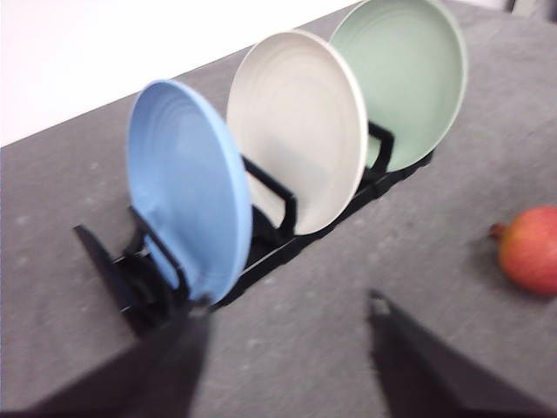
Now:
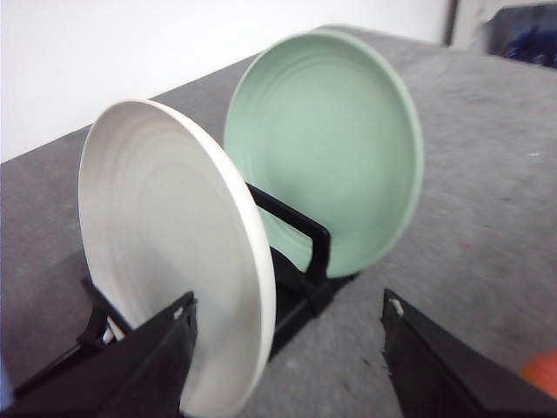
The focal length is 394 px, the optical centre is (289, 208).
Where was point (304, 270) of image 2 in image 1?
[372, 166]
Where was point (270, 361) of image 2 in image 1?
[344, 219]
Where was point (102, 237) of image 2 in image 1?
[240, 130]
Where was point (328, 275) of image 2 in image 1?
[388, 170]
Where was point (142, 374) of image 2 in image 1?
on the gripper
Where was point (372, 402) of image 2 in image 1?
[412, 244]
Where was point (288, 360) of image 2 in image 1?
[357, 220]
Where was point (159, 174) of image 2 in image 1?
[288, 85]
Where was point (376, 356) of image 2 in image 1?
[417, 221]
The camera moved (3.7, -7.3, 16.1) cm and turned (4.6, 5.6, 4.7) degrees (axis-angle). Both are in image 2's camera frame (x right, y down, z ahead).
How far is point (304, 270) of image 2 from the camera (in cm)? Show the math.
In image 1: (372, 166)
Lens distortion: small
Without the rotation = (372, 166) rotated by (-4.6, -5.6, -4.7) degrees = (330, 193)
Shift in y = 193 - 270 = -77 px
Pixels from centre = 193 - 208 = -15 px
Depth = (focal length * move down - pixels from centre * move ahead) / shift = (394 * (-7.3) - (-15) * 16.1) / (-77) = (-2876.2 - (-241.5)) / (-77) = -2634.7 / (-77) = 34.2 cm
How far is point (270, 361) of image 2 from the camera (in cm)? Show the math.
In image 1: (344, 219)
Lens distortion: small
Without the rotation = (344, 219) rotated by (-4.6, -5.6, -4.7) degrees = (307, 248)
Shift in y = 248 - 361 = -113 px
Pixels from centre = 248 - 208 = 40 px
Depth = (focal length * move down - pixels from centre * move ahead) / shift = (394 * (-7.3) - 40 * 16.1) / (-113) = (-2876.2 - 644) / (-113) = -3520.2 / (-113) = 31.2 cm
